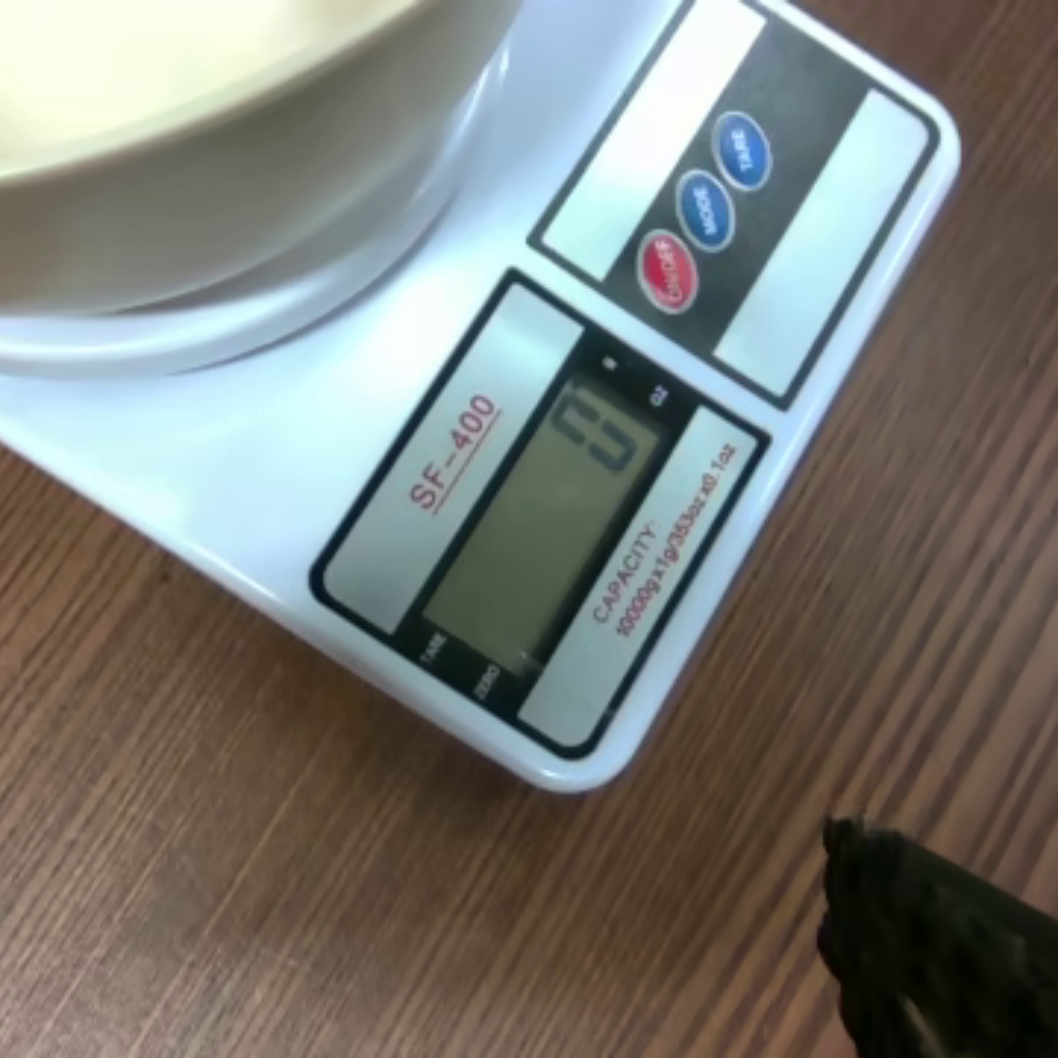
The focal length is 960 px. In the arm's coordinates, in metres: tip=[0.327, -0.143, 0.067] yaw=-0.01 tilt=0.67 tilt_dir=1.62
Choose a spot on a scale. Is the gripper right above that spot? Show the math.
Scale: pixel (471, 474)
Going straight down, the gripper lands at: (411, 808)
Gap right in the image ≈ 0.010 m
Gap up in the image ≈ 0.057 m
Image right, in the arm's axes = (cos(yaw), sin(yaw)) = (cos(-0.01), sin(-0.01)) = (1.000, -0.010)
Image up, in the arm's axes = (-sin(yaw), cos(yaw)) = (0.010, 1.000)
Move = gap right * image right + gap up * image up = 0.010 * (1.000, -0.010) + 0.057 * (0.010, 1.000) = (0.011, 0.057) m
New position = tip + move = (0.327, -0.143) + (0.011, 0.057) = (0.338, -0.086) m
Length of the move = sqrt(0.011^2 + 0.057^2) = 0.058 m
Lined up (within 0.02 m)? 0.058 >= 0.02, so no
